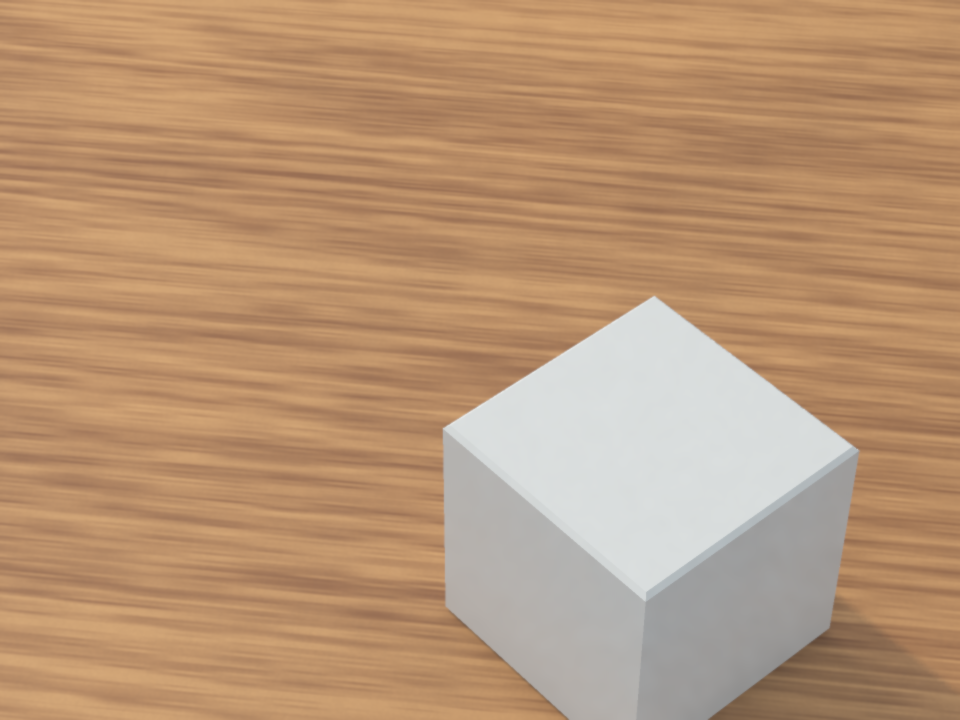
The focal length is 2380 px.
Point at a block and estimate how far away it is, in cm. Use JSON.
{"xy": [644, 523], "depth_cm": 40.6}
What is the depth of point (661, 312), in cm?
44.2
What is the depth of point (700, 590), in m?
0.407
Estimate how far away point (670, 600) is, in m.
0.401
